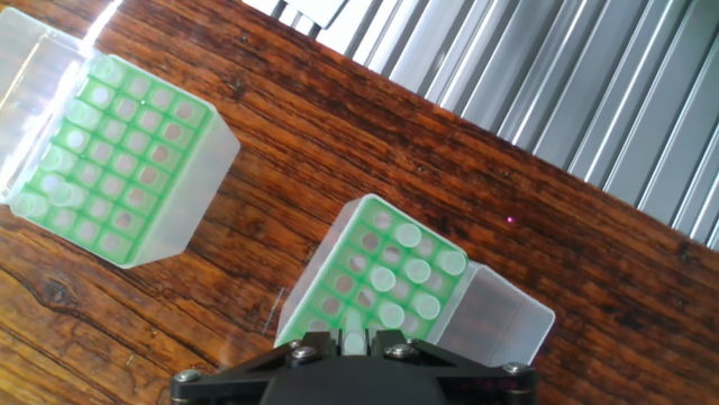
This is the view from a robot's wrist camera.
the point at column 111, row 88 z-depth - 34.3cm.
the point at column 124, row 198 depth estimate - 33.9cm.
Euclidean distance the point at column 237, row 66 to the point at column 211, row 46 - 3.1cm.
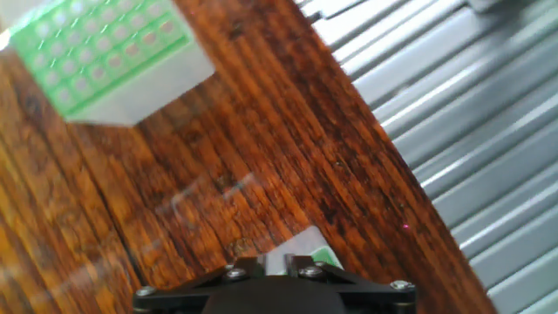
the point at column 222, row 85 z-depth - 44.9cm.
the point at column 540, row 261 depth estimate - 44.1cm.
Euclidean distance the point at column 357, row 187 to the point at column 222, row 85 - 19.3cm.
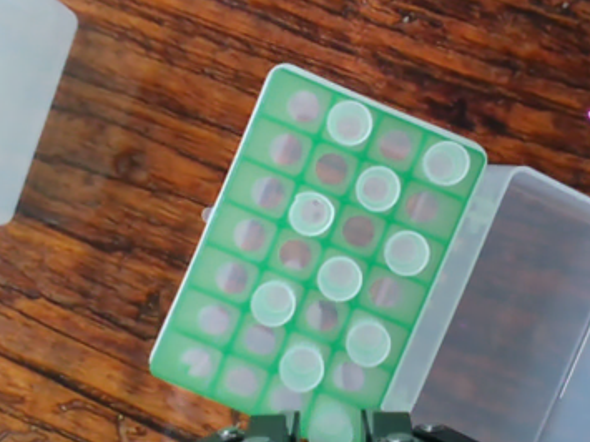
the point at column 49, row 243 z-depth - 41.3cm.
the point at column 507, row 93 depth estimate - 39.6cm.
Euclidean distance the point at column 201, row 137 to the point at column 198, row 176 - 2.1cm.
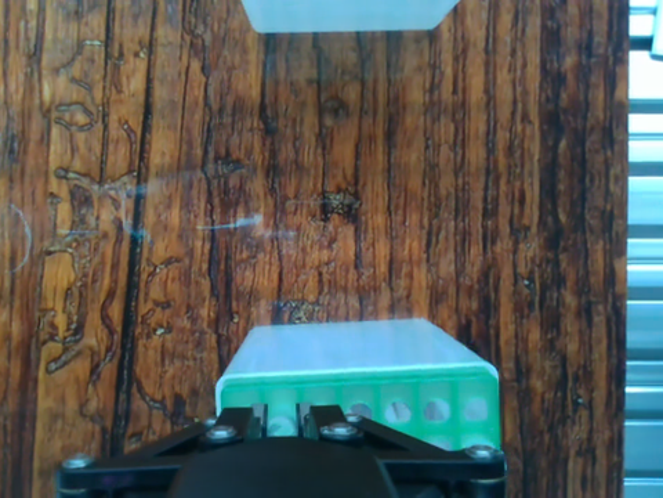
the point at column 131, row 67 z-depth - 39.5cm.
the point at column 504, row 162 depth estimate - 41.0cm.
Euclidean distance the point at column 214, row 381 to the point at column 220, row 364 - 1.2cm.
